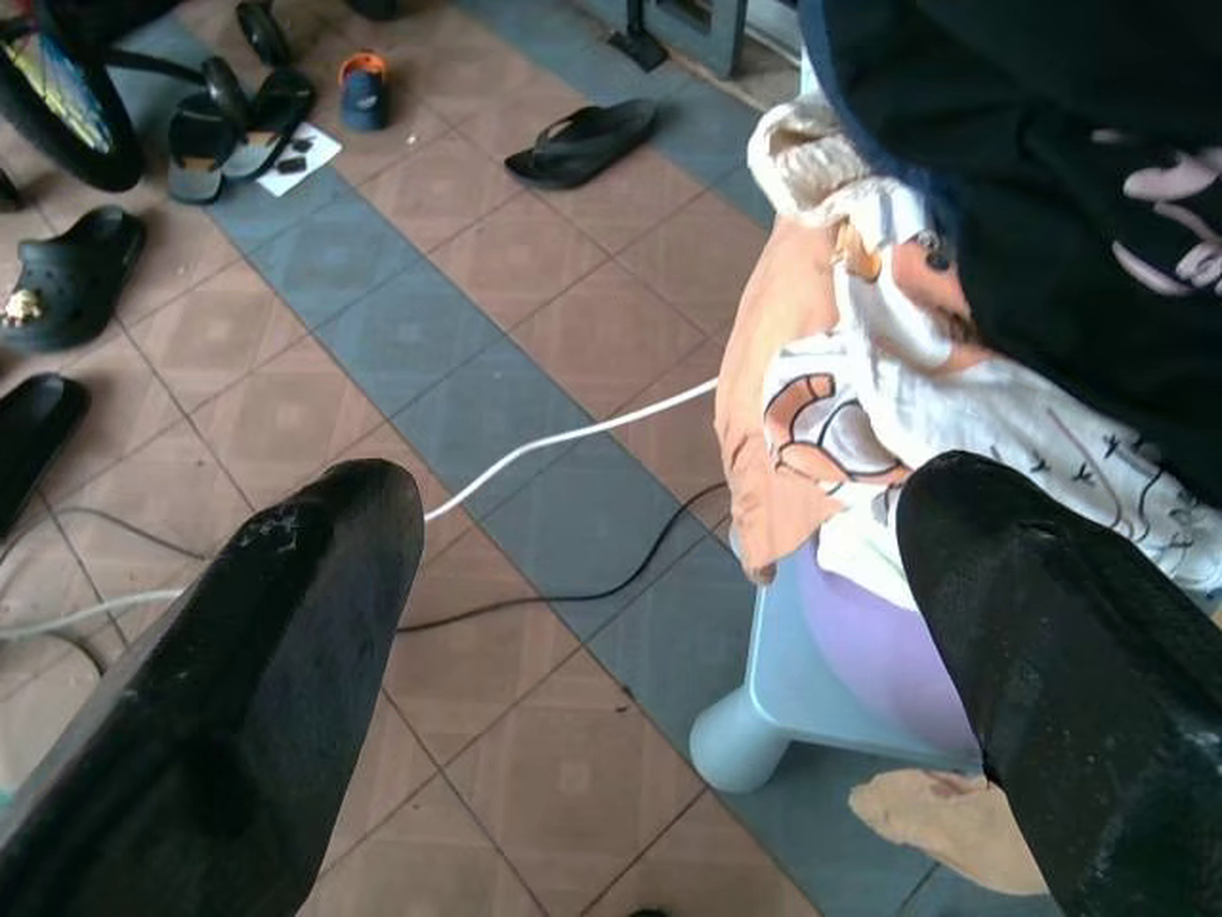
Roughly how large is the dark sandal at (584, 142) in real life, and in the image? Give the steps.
Actual span: about 22.4 cm
Endpoints: (524, 183), (646, 101)
Apparent span = sqrt((646 - 524)^2 + (183 - 101)^2) = 147 px
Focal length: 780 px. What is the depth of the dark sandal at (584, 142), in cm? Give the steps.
Distance from the camera = focal length * actual span / apparent span = 780 * 22.4 / 147 = 118.9 cm
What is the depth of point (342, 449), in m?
0.992
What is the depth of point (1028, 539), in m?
0.076
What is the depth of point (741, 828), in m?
0.788
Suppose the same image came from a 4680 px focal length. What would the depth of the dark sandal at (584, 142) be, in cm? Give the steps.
Distance from the camera = focal length * actual span / apparent span = 4680 * 22.4 / 147 = 713.1 cm
